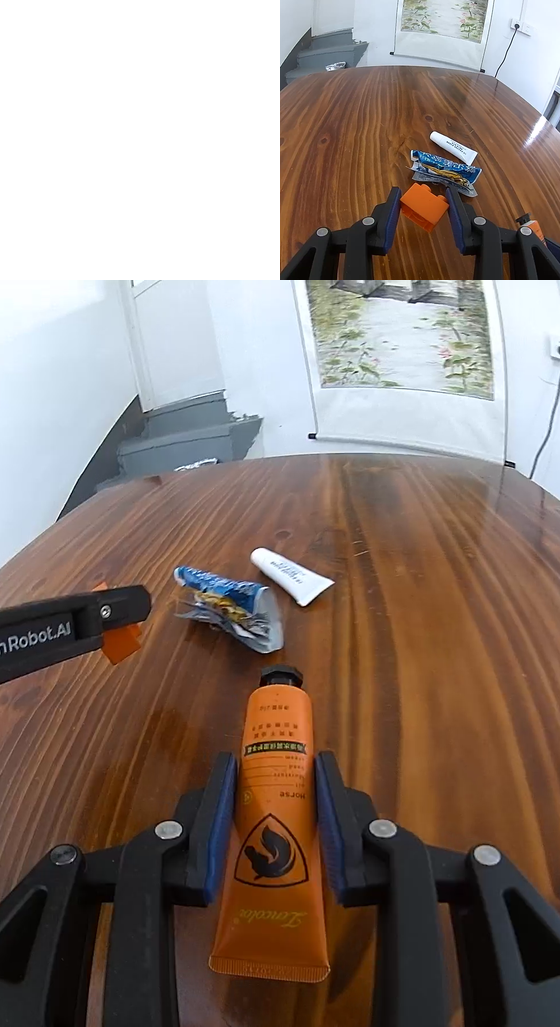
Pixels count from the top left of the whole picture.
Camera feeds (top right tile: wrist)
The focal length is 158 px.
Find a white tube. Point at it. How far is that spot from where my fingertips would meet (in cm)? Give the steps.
Where the fingertips would meet: pixel (421, 192), depth ≈ 13.1 cm
White tube: pixel (453, 146), depth ≈ 23.7 cm
Ahead = object depth - fingertip depth = 23.7 - 13.1 = 10.6 cm
Right of the fingertips ≈ 4.8 cm
Down from the fingertips ≈ -4.1 cm
Distance = sqrt(ahead^2 + right^2 + down^2) = sqrt(10.6^2 + 4.8^2 + (-4.1)^2) = 12.3 cm
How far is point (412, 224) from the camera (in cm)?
16.0
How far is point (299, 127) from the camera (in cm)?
25.2
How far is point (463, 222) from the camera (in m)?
0.077
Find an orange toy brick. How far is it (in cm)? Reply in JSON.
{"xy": [424, 207], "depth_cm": 10.3}
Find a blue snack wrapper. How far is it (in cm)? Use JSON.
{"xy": [445, 171], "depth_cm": 17.6}
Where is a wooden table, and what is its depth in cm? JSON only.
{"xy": [335, 133], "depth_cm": 25.1}
